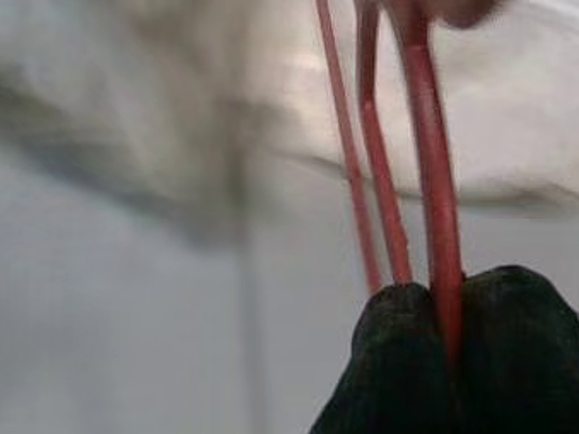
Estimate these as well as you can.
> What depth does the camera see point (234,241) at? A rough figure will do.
about 11 inches
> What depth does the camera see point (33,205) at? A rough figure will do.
about 10 inches
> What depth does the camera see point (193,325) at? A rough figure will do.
about 10 inches
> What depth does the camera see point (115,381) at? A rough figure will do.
about 9 inches
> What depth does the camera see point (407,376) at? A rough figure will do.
about 3 inches
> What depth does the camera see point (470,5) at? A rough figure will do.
about 3 inches
